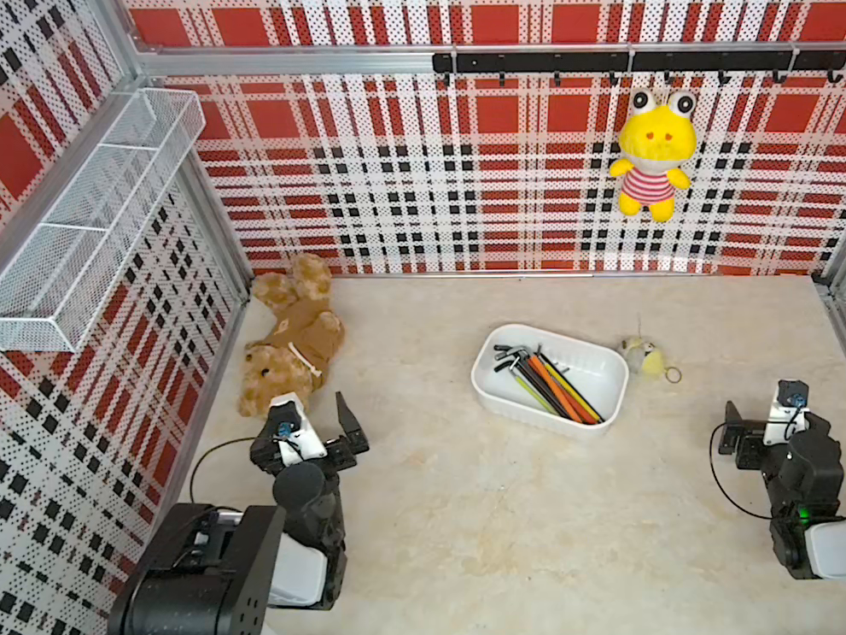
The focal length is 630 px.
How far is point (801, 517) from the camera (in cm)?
74.0
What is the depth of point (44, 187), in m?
0.74
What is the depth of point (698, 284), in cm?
127.6
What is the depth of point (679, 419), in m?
1.04
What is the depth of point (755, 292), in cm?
123.6
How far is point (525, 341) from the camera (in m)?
1.11
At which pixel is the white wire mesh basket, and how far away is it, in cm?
(46, 301), 69.5 cm
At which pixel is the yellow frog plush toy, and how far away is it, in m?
(656, 136), 0.930 m
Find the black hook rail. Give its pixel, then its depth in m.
(612, 62), 0.900 m
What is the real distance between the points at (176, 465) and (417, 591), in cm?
48.4
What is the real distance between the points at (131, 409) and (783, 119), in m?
1.12
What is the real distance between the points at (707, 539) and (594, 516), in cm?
16.6
